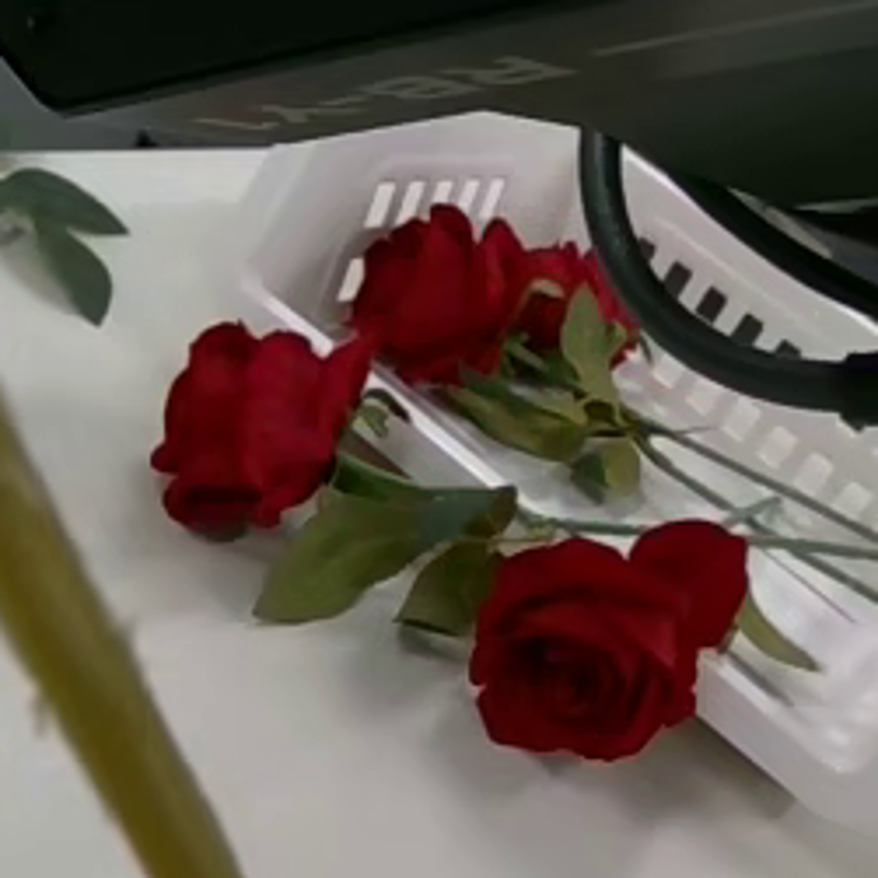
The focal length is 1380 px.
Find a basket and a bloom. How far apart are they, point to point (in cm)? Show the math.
Basket: pixel (837, 753), depth ≈ 50.6 cm
Bloom: pixel (568, 645), depth ≈ 46.4 cm
Difference across the image ≈ 10.9 cm
Depth difference = 50.6 − 46.4 = 4.2 cm
Straight-line distance = √(difference across the image² + depth difference²) = √(10.9² + 4.2²) = 11.7 cm
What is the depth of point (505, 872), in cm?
43.6
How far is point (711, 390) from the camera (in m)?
0.758
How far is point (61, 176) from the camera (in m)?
0.677
